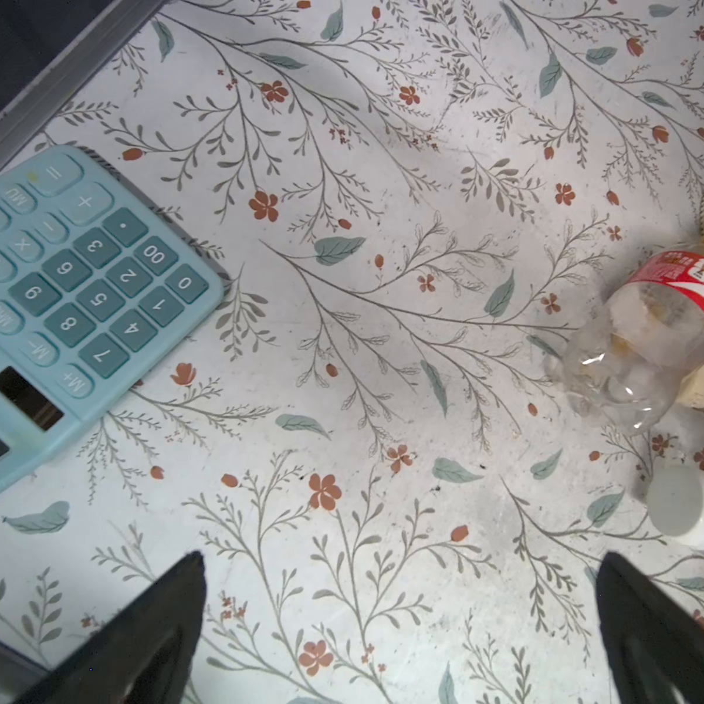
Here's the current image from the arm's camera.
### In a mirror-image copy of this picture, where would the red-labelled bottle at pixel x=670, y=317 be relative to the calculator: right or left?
left

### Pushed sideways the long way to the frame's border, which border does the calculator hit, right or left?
right

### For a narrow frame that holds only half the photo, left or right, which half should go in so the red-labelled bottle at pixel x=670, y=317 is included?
right

